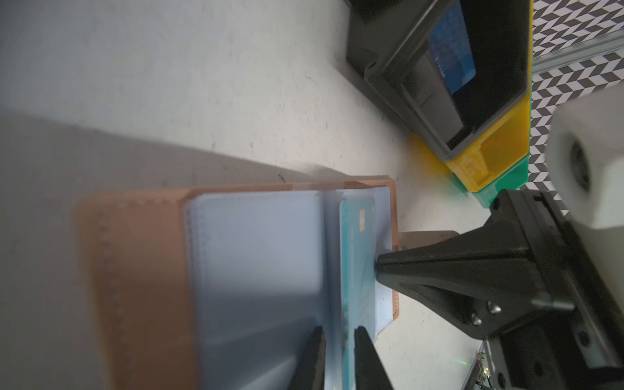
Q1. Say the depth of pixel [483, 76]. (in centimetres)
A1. 17.2 cm

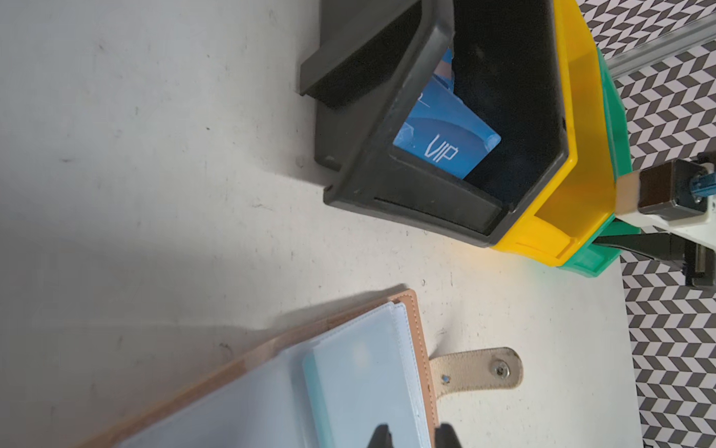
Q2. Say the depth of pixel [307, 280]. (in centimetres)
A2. 14.7 cm

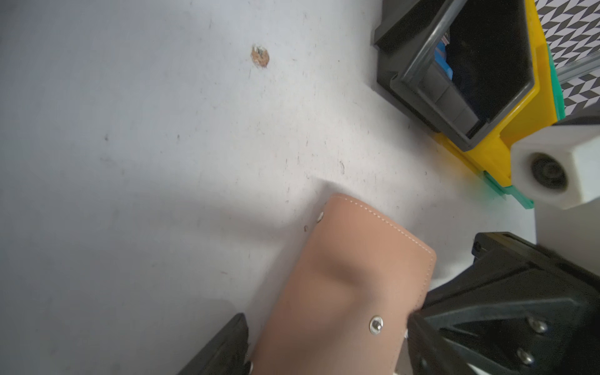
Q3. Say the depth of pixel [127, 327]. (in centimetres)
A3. 7.6 cm

